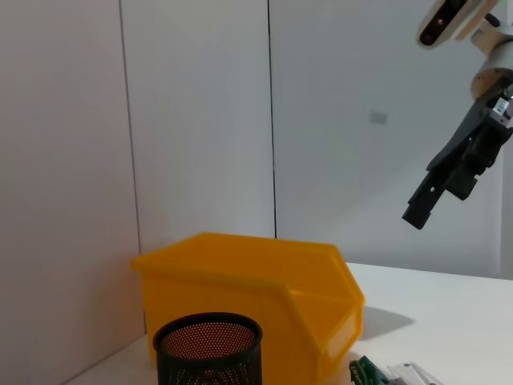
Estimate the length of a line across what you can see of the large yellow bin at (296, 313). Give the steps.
Actual size ≈ 23.6 cm
Edge pixels: (143, 299), (362, 321)
Size in pixels = √((362 − 143)² + (321 − 299)²) = 220 px
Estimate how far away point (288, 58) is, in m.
0.90
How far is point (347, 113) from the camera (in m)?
0.88
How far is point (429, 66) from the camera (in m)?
0.83
